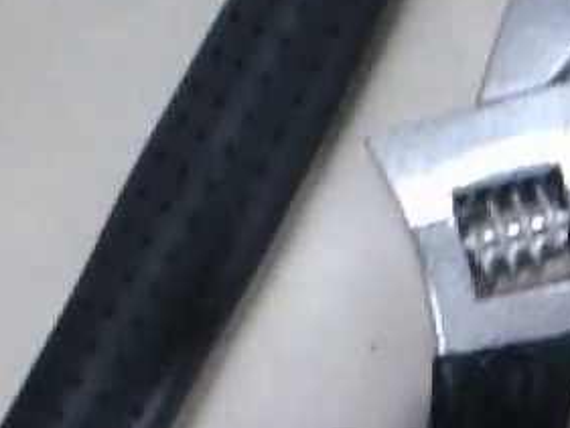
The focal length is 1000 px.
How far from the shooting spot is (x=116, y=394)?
144 millimetres

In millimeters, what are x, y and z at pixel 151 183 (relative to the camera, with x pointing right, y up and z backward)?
(-19, 4, -147)

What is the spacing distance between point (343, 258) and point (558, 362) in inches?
1.38

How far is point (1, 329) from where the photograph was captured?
0.532 feet

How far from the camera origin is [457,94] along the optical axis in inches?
5.86

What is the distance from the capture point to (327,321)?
150 mm

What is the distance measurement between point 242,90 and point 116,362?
43mm

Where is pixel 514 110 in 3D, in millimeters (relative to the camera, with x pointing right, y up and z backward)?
(33, 15, -145)

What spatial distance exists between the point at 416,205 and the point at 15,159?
0.07 meters

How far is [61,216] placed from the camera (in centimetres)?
16.2

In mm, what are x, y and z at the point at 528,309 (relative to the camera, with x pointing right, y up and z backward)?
(35, -14, -142)

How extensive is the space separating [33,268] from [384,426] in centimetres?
6.1

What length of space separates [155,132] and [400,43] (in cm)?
3.9

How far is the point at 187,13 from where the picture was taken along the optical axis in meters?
0.16

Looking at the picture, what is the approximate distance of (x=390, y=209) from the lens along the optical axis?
15.0 cm

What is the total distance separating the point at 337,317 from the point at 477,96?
0.128 feet

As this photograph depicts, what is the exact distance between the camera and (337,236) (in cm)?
15.1

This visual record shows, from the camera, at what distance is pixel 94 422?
0.14 meters
